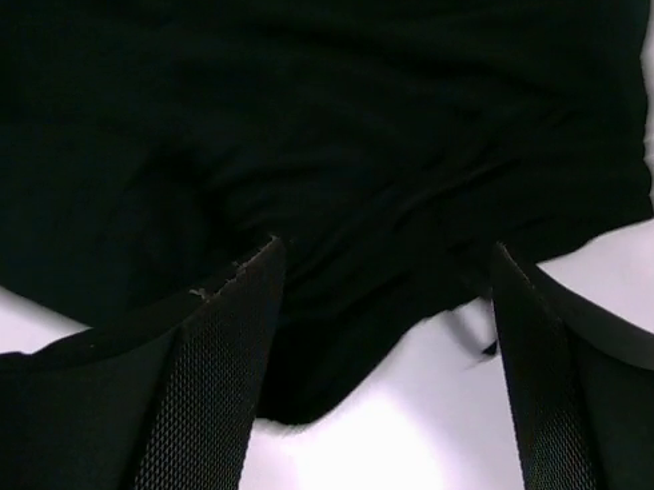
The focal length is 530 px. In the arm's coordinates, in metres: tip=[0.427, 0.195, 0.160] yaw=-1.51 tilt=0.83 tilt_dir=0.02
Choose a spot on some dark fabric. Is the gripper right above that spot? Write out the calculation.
Dark fabric: at (303, 43)
Spot straight below the gripper: (387, 208)
Error right in the picture ≈ -0.046 m
Error up in the picture ≈ 0.090 m
Picture right, in the arm's axes = (cos(yaw), sin(yaw)) = (cos(-1.51), sin(-1.51)) = (0.061, -0.998)
Picture up, in the arm's axes = (-sin(yaw), cos(yaw)) = (0.998, 0.061)
Move = error right × picture right + error up × picture up = -0.046 × (0.061, -0.998) + 0.090 × (0.998, 0.061) = (0.087, 0.051) m
New position = tip + move = (0.427, 0.195) + (0.087, 0.051) = (0.514, 0.246) m
Length of the move = √(0.087² + 0.051²) = 0.101 m
Lined up (within 0.02 m)? 0.101 ≥ 0.02, so no
